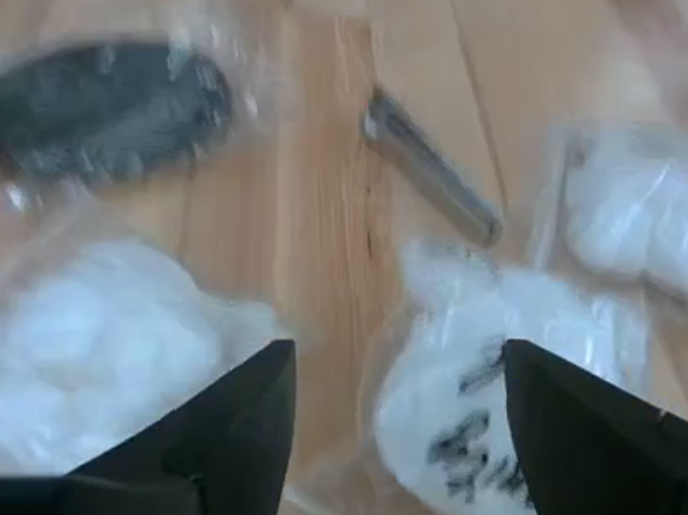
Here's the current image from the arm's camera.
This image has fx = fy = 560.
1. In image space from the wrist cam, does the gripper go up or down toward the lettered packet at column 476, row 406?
Needs to go down.
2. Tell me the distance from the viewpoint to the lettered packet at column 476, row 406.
I'd say 139 millimeters.
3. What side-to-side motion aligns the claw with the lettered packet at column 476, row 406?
It's 19 millimeters right.
